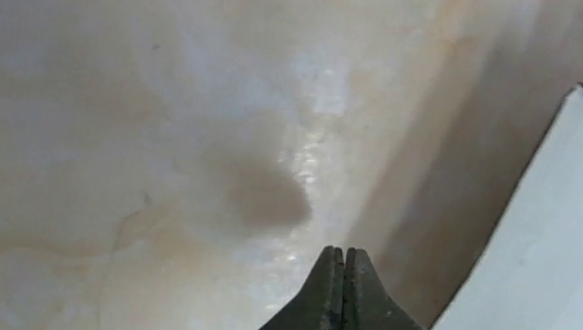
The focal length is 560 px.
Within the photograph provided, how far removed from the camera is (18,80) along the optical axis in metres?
0.13

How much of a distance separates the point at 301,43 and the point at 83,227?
7.2 cm

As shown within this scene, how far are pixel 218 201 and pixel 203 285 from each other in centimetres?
2.6

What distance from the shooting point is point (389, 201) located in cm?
17.0

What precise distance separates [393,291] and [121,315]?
0.279 feet

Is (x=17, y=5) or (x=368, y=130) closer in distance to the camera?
(x=17, y=5)

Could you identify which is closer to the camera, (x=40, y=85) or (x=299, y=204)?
(x=40, y=85)

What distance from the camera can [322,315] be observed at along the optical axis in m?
0.10

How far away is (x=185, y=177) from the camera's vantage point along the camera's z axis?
0.481 ft

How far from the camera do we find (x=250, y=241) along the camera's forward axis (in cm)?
15.9

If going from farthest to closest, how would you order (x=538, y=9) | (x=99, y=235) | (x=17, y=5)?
(x=538, y=9) → (x=99, y=235) → (x=17, y=5)

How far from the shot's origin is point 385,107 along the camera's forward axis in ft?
0.52

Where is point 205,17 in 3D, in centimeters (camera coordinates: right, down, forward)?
(-2.0, -3.5, 13.5)

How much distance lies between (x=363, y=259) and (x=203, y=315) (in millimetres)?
55

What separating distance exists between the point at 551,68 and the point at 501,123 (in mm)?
24

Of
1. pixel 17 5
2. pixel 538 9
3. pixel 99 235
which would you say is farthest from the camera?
pixel 538 9

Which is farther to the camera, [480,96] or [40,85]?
[480,96]

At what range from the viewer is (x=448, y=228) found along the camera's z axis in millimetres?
181

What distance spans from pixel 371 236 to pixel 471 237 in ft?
0.13

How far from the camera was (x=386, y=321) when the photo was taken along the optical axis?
0.302 ft

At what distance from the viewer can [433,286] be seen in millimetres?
187

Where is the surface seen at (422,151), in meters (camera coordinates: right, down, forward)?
(0.040, -0.004, 0.168)

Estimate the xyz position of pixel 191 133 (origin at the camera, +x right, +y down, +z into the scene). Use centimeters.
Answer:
(-2.5, -0.8, 14.3)
